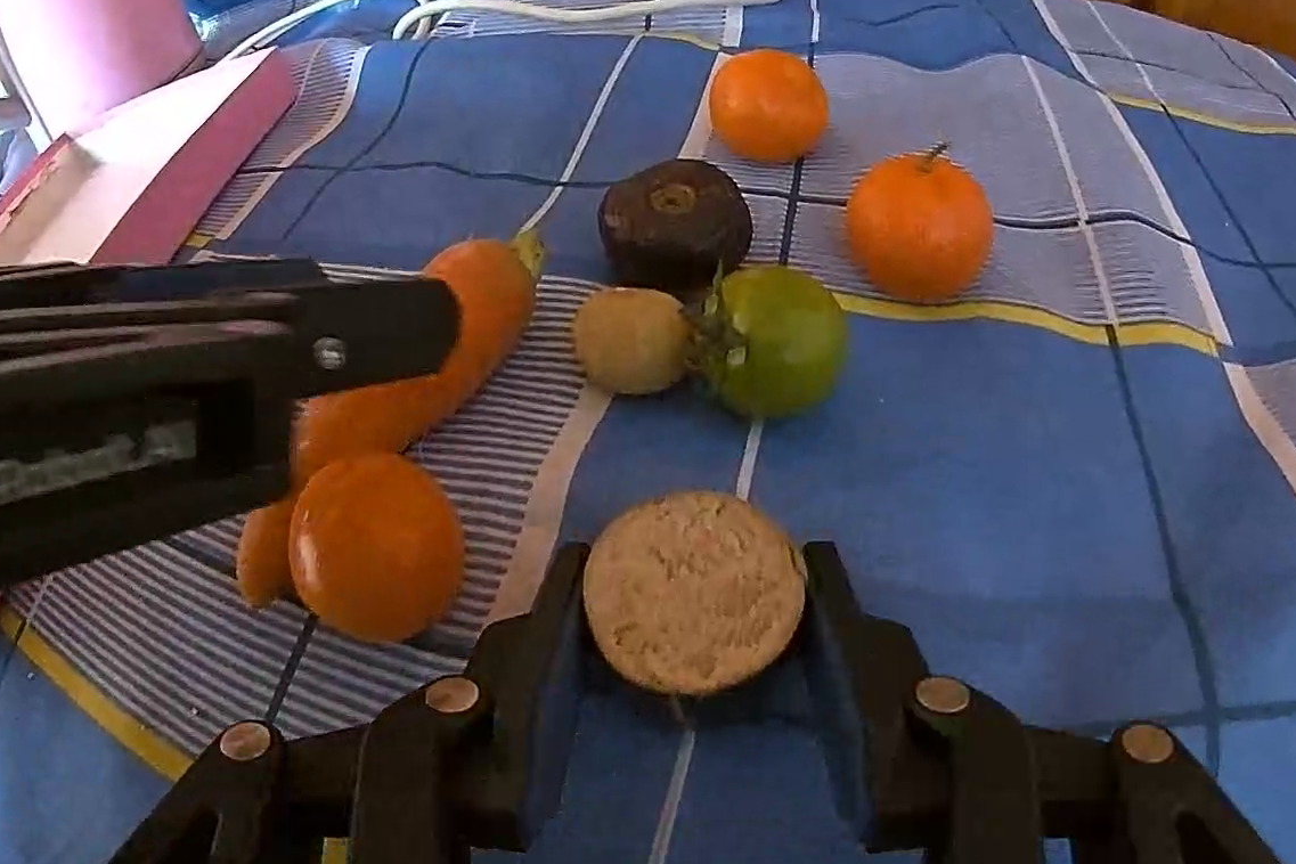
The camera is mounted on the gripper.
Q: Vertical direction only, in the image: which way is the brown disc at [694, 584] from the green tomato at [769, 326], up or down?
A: down
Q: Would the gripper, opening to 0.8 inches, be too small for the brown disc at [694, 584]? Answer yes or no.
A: yes
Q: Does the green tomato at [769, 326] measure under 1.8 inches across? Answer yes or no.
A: yes
